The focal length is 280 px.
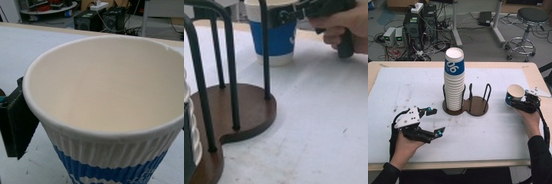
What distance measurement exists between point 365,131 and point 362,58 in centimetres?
21.0

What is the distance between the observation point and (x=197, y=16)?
1.414 meters

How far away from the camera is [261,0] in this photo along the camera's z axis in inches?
11.11

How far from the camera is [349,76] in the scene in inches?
16.26

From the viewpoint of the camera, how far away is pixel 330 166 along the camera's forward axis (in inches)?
9.74

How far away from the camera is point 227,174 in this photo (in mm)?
240

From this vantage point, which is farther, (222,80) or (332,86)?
(332,86)

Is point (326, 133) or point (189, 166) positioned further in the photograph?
point (326, 133)

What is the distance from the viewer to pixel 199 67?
0.212m

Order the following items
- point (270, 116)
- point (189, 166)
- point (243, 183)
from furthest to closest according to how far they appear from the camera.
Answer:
point (270, 116) → point (243, 183) → point (189, 166)

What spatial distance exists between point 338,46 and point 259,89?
0.531 feet

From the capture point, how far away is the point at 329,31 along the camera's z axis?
42.3 centimetres

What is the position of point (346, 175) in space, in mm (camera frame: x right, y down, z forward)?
(60, 72, 238)

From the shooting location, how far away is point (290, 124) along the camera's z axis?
1.001 feet

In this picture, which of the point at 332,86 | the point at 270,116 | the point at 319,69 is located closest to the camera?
the point at 270,116

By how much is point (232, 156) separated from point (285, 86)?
15.0 cm

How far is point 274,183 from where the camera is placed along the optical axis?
230 millimetres

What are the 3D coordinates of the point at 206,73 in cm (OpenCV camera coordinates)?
(-10.2, -2.6, 42.0)

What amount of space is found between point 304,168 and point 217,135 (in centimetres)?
9.0

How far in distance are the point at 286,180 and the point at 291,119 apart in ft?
0.304

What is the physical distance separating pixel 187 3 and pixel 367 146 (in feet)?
0.672

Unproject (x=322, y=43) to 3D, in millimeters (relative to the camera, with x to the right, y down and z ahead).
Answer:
(87, -88, 536)
